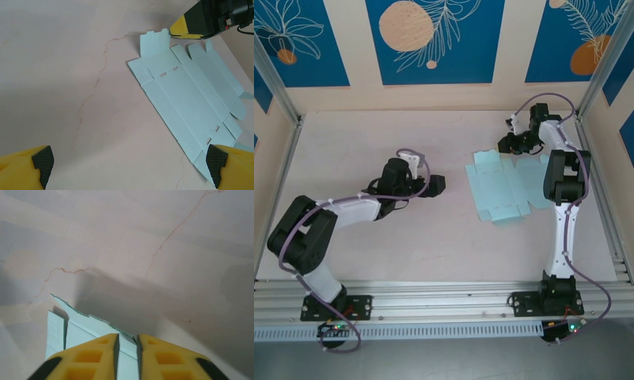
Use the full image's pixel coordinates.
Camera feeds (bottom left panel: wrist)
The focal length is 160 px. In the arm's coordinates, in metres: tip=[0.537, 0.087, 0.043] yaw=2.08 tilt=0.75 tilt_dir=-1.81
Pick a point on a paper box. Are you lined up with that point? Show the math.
Paper box: at (79, 330)
Going straight down, the gripper lands at: (147, 330)
Offset right in the image ~ -0.078 m
Offset up in the image ~ -0.013 m
Image right, in the arm's axes = (cos(yaw), sin(yaw)) = (cos(2.08), sin(2.08)) = (-0.487, 0.873)
Image up, in the arm's axes = (-sin(yaw), cos(yaw)) = (-0.873, -0.487)
Move = offset right * image right + offset up * image up = -0.078 * (-0.487, 0.873) + (-0.013) * (-0.873, -0.487) = (0.049, -0.062) m
Target = tip + move = (0.537, 0.087) + (0.049, -0.062) = (0.586, 0.025) m
Length of the move = sqrt(0.049**2 + (-0.062)**2) = 0.079 m
Lined up (within 0.02 m)? 0.079 >= 0.02, so no
